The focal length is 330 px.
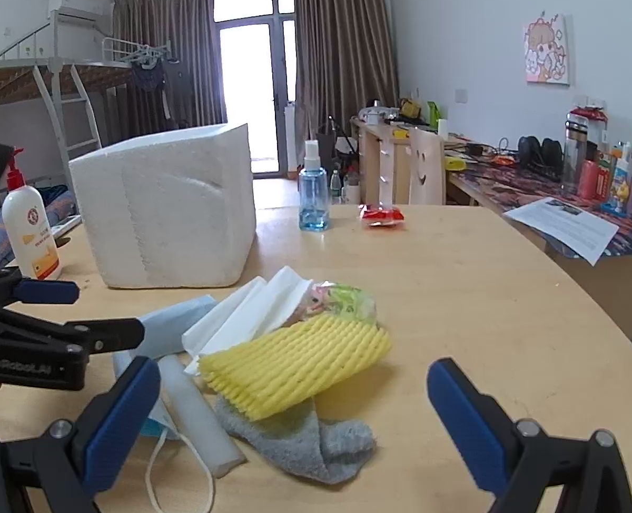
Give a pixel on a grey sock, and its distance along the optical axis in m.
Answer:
(318, 445), 0.139 m

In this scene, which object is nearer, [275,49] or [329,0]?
[329,0]

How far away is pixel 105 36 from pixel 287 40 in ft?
7.448

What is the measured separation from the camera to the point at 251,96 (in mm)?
3412

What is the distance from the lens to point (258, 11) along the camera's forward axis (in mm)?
2927

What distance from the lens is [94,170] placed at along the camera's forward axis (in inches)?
10.29

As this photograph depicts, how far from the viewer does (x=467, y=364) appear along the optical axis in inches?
8.88

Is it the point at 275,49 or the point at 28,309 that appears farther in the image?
the point at 275,49

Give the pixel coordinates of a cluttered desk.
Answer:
(571, 202)

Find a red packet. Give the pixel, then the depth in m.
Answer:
(381, 217), 0.456 m

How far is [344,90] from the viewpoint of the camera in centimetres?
318.9

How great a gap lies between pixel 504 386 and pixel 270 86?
3845 millimetres

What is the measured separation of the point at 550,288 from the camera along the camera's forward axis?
31.3 cm

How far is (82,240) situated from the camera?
479 millimetres

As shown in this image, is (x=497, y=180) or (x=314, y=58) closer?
(x=497, y=180)

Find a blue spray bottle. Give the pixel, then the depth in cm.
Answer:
(312, 194), 44.4 cm

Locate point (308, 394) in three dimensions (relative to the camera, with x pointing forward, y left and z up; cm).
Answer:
(15.3, 0.3, -7.0)

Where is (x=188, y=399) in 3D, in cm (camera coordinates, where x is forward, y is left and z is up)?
(18.9, 8.4, -9.6)

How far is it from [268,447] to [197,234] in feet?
0.716

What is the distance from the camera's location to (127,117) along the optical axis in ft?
10.570

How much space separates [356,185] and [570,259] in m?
2.400
